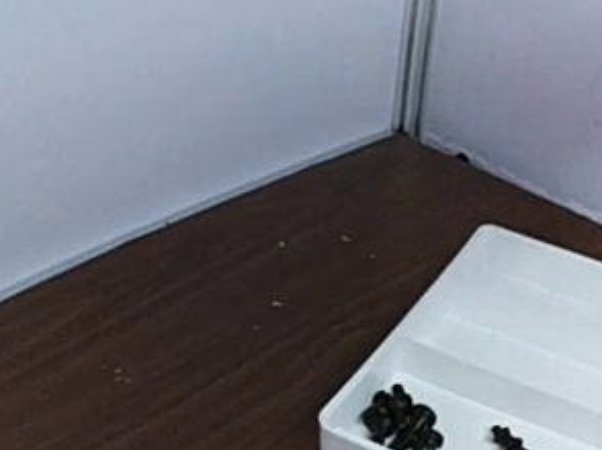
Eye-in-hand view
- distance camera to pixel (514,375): 46.1 cm
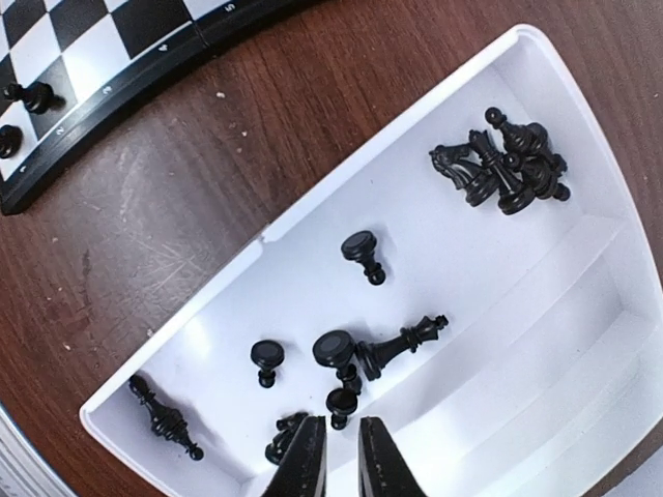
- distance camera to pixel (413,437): 17.9 cm
